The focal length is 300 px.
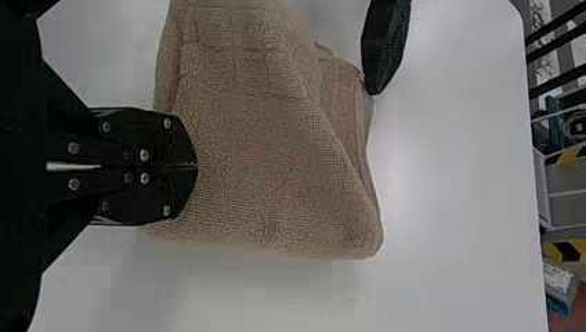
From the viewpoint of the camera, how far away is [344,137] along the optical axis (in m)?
0.270

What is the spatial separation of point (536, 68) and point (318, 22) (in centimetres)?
321.1

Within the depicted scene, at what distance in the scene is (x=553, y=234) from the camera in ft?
6.074

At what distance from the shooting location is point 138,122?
0.149 m

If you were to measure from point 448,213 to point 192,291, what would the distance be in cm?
28.8

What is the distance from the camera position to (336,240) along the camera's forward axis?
0.224 m

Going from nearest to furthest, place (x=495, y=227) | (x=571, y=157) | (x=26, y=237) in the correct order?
(x=26, y=237), (x=495, y=227), (x=571, y=157)

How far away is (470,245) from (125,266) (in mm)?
351

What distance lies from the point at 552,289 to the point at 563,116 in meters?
1.313

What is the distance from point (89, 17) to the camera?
9.13 inches

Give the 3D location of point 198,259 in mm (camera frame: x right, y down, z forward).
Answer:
(-71, 68, 214)

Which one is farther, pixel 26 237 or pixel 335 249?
pixel 335 249

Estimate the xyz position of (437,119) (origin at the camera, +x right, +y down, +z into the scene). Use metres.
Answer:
(0.186, -0.060, 0.398)

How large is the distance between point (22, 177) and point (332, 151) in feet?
0.552

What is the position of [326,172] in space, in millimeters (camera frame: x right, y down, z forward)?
(22, 6, 221)

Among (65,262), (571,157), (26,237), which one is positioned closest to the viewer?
(26,237)

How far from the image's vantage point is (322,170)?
221 millimetres

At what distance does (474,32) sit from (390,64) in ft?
1.166

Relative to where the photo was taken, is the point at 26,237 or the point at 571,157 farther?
the point at 571,157

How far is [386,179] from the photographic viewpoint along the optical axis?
1.056 ft

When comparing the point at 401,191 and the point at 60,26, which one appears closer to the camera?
the point at 60,26

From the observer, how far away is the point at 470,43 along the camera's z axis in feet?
1.682

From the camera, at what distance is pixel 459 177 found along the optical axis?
0.379 metres
